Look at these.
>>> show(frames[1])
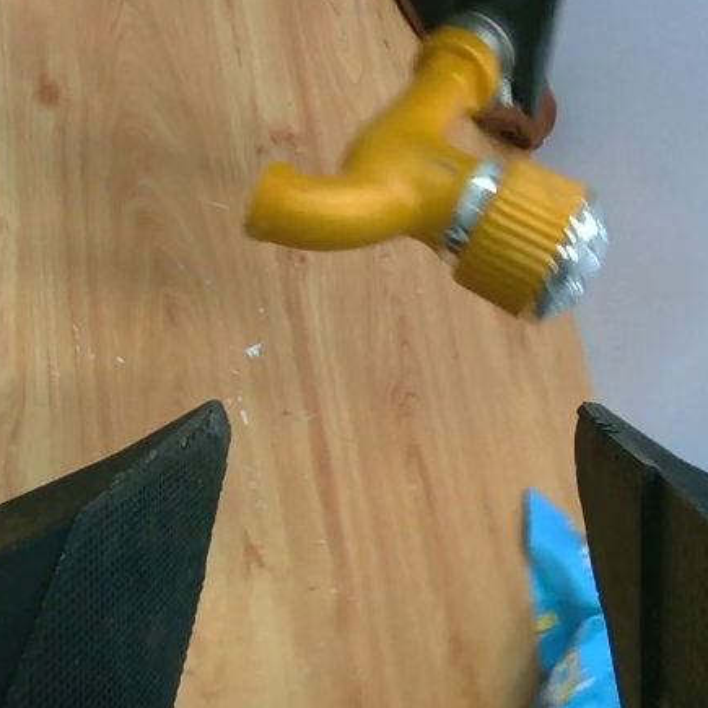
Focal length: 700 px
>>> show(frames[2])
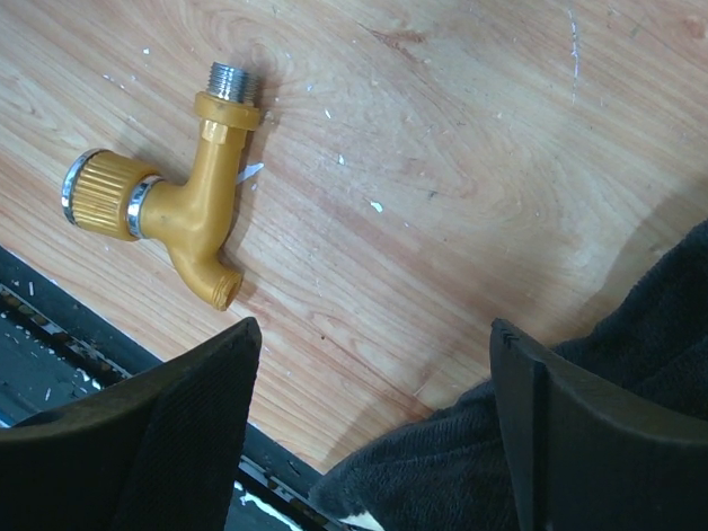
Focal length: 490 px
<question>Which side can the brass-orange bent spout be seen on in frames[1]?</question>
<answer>right</answer>
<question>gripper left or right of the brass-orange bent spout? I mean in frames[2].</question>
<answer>right</answer>
